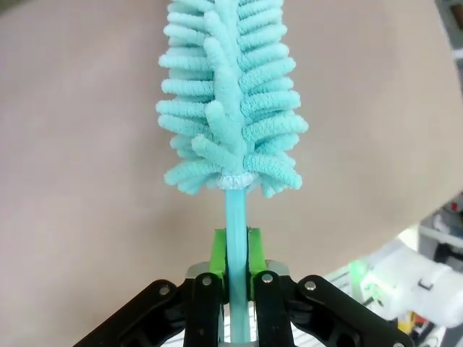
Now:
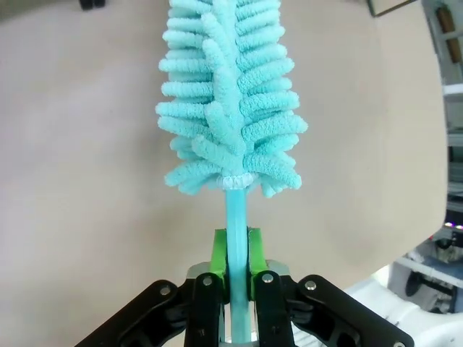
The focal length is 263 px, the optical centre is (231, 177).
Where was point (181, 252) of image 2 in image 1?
[209, 212]
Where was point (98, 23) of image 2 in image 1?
out of view
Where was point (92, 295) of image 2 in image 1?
[119, 266]
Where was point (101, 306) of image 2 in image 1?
[129, 278]
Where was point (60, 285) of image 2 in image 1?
[85, 259]
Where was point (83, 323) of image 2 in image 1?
[110, 299]
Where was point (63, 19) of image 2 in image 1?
out of view
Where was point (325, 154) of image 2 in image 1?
[345, 106]
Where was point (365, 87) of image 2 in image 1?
[376, 41]
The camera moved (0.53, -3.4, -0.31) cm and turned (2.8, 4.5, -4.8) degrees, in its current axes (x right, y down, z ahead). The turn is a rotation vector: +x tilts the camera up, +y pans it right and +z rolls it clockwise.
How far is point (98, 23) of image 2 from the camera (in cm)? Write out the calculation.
Same point in image 1: out of view, so can't triangulate
Estimated depth ≈ 21.5 cm
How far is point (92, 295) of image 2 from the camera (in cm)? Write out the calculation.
Same point in image 1: (119, 266)
Lens distortion: too large to triangulate
Estimated depth ≈ 24.6 cm
